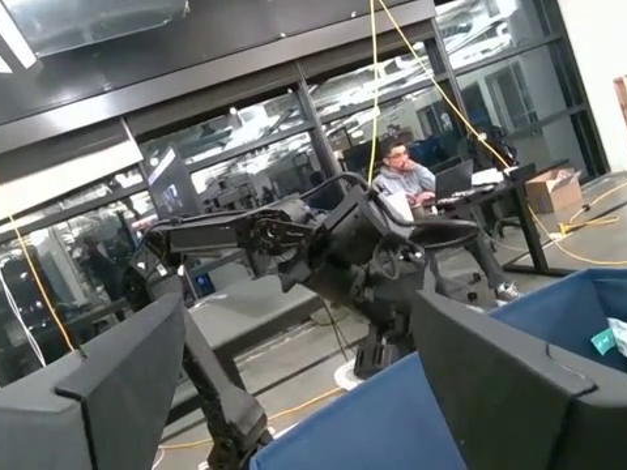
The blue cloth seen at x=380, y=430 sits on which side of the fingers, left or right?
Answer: right
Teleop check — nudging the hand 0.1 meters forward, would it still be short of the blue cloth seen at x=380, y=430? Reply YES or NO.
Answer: YES
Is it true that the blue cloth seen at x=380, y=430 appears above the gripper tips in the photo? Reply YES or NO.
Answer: NO
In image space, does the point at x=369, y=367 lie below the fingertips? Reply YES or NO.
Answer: YES
